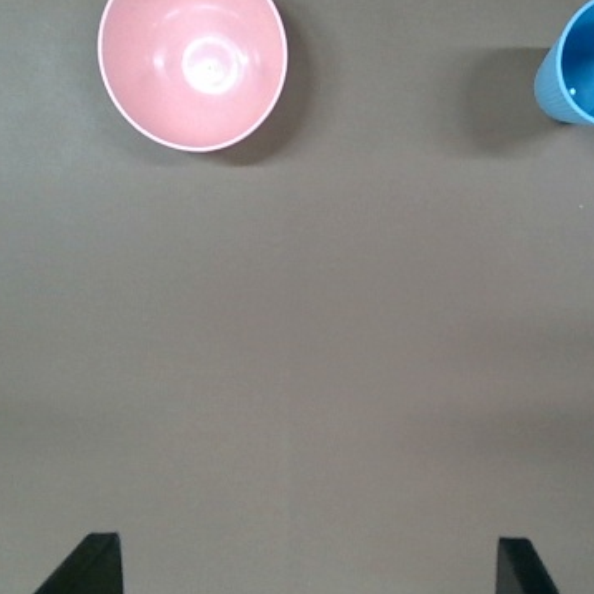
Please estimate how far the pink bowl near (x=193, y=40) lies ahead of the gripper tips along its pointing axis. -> 36 cm
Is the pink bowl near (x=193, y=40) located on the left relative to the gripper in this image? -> yes
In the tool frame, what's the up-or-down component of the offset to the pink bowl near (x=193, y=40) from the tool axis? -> up by 23 cm
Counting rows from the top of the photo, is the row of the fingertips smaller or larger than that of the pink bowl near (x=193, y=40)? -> larger
